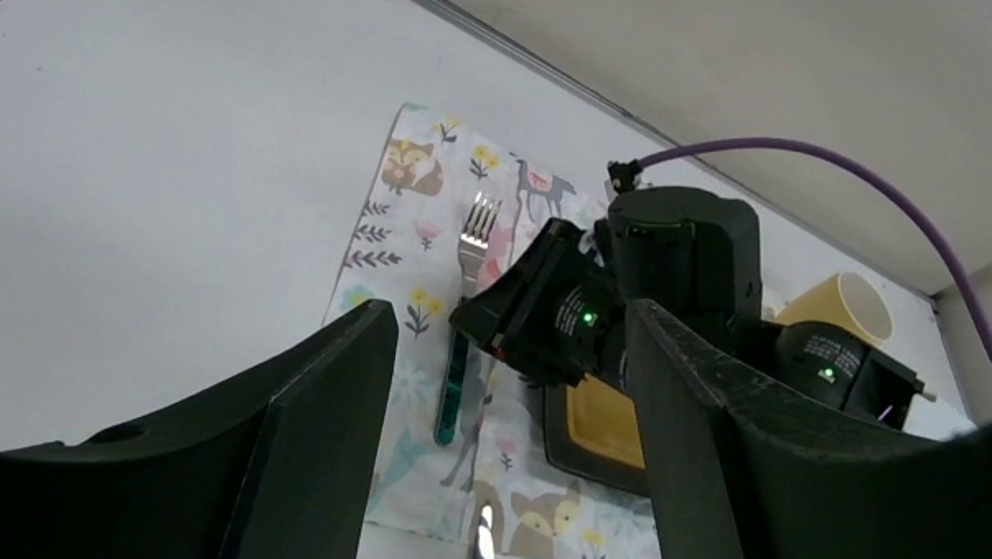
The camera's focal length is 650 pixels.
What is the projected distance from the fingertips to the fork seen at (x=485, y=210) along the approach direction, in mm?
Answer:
292 mm.
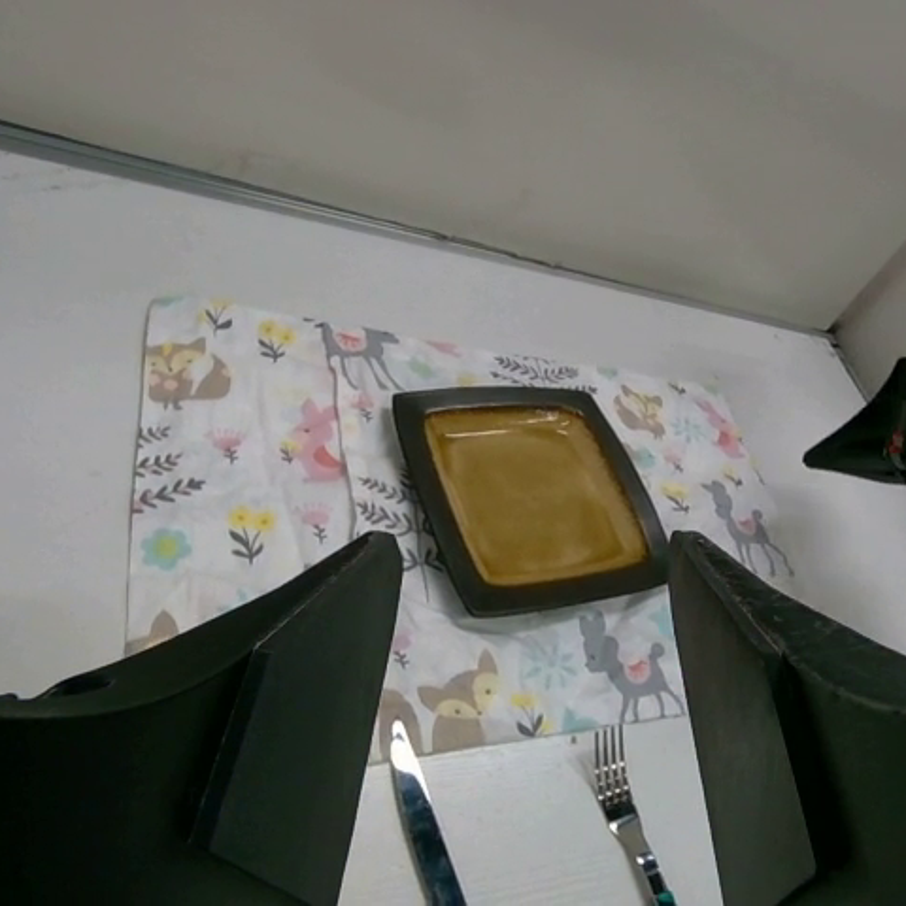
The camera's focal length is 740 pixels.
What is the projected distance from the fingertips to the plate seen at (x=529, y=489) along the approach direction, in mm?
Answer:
269 mm.
